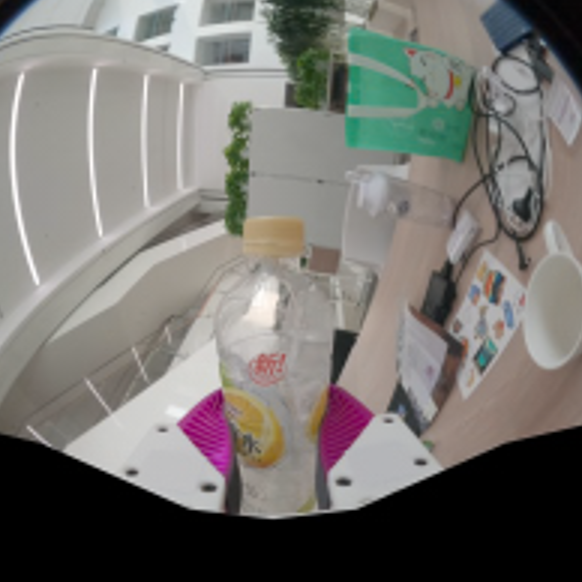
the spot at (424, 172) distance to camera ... 0.60 m
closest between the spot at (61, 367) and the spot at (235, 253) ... the spot at (61, 367)
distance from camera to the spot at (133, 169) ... 5.78 m
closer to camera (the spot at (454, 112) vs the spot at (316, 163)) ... the spot at (454, 112)
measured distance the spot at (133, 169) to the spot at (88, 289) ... 3.56 m
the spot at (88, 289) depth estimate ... 4.76 m
